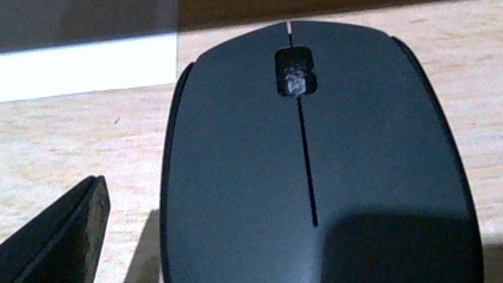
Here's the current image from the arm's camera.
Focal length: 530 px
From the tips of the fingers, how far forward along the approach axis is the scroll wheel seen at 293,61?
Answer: It's 1.8 centimeters.
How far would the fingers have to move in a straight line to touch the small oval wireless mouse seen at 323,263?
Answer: About 1.8 centimeters straight-line.
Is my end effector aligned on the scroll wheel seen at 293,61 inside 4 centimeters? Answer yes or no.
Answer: Yes
